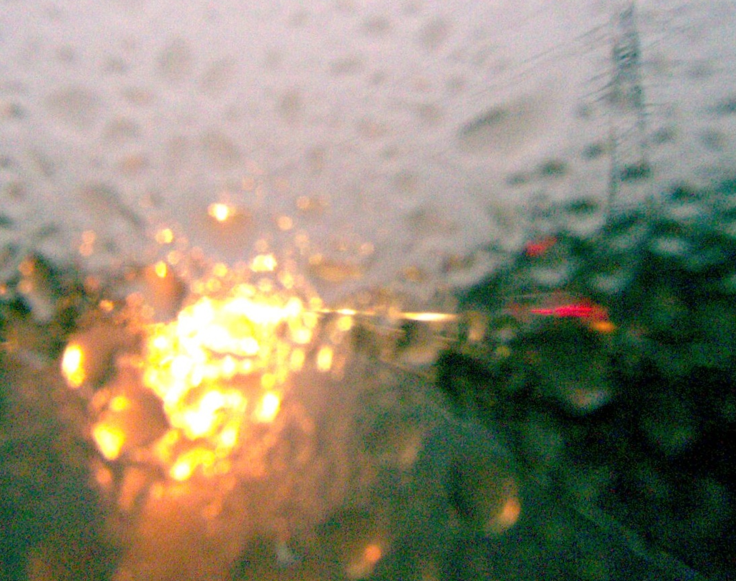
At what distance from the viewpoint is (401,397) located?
34.7 ft

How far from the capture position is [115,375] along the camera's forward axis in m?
15.4

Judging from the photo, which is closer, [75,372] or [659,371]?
[659,371]

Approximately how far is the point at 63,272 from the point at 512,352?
42.6 meters

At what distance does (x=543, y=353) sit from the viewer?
10726mm

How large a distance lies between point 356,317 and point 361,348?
12695 mm

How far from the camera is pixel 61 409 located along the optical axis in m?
10.1

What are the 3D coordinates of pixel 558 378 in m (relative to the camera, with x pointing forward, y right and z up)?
(8.11, 2.31, -1.13)

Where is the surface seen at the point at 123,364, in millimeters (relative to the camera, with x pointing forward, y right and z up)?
(18831, -8000, -2390)

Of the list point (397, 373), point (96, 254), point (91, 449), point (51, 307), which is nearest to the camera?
point (91, 449)

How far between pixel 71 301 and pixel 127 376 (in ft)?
120

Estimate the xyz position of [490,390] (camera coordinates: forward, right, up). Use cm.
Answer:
(1044, 191, -167)

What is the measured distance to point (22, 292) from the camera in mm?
39352

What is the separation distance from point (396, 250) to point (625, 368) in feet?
16.4

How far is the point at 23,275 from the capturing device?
41.3 m

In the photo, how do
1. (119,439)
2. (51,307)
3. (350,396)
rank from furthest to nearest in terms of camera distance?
1. (51,307)
2. (350,396)
3. (119,439)

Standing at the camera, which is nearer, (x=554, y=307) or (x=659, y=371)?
(x=659, y=371)

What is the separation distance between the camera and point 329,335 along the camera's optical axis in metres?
31.0

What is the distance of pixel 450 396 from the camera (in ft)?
35.0

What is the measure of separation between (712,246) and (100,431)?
66.7 m

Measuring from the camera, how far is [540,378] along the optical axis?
8954mm

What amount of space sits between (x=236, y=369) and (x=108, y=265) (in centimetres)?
4456

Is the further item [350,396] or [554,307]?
[554,307]
